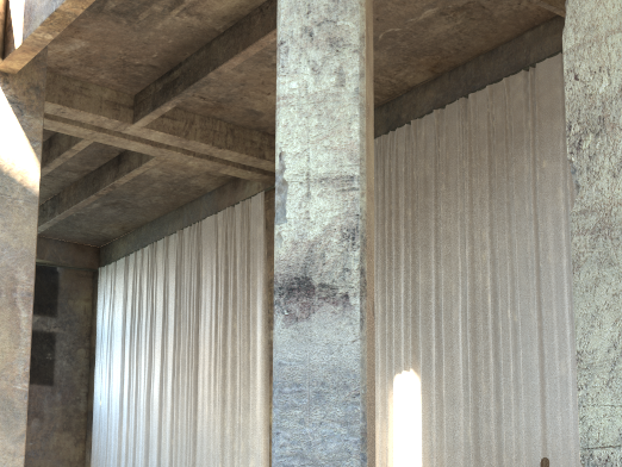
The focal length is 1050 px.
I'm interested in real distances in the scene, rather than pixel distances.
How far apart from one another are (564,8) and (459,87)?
10.1 ft

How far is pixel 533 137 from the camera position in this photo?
15471 millimetres

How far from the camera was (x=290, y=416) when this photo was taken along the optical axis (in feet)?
11.6

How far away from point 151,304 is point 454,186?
10.1 metres

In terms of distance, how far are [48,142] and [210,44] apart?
5401 mm

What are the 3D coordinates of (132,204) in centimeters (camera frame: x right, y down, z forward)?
(-406, -63, 2447)

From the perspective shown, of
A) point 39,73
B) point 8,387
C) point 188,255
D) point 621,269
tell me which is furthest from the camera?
point 188,255

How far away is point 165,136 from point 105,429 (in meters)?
9.49

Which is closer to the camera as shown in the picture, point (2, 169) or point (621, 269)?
point (621, 269)

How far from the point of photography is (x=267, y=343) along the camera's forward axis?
20.5 metres

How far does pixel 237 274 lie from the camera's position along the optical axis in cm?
2168

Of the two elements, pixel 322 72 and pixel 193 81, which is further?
pixel 193 81

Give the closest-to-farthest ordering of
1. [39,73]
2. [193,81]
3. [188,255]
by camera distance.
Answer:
1. [39,73]
2. [193,81]
3. [188,255]

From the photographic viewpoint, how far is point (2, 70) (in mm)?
9361

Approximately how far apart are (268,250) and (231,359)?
2.32m

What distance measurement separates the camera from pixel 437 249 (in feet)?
55.0

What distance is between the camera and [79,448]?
26533mm

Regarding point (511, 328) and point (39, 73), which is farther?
point (511, 328)

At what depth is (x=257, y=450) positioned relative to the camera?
19916 millimetres

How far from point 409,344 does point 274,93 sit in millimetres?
5034

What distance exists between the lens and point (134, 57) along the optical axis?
17368mm

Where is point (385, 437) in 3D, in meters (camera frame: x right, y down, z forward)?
(1.22, 3.36, 16.97)

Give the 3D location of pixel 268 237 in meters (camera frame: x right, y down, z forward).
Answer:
(-0.84, 0.10, 21.25)
